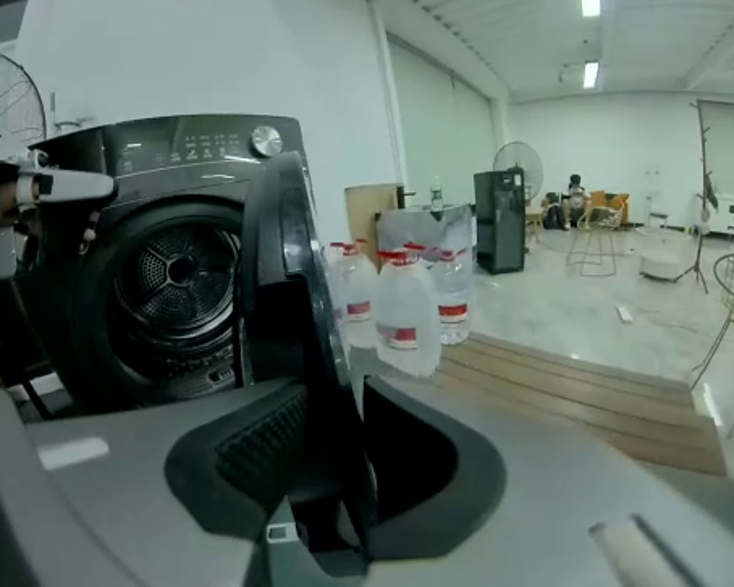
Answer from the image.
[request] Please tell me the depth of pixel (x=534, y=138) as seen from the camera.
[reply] Close to 373.1 cm.
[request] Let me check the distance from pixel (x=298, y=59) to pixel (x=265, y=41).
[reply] Roughly 22.4 cm.
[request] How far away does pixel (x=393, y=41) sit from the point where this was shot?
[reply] Roughly 170.7 cm from the viewpoint.
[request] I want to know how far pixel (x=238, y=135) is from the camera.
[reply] It's 35.1 cm away.
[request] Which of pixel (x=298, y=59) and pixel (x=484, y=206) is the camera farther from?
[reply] I'd go with pixel (x=484, y=206).
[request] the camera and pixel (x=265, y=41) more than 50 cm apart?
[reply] yes
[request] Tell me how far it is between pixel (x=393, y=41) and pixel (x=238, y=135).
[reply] The distance is about 266.7 cm.
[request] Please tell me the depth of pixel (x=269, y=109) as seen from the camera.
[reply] That's 100.6 cm.
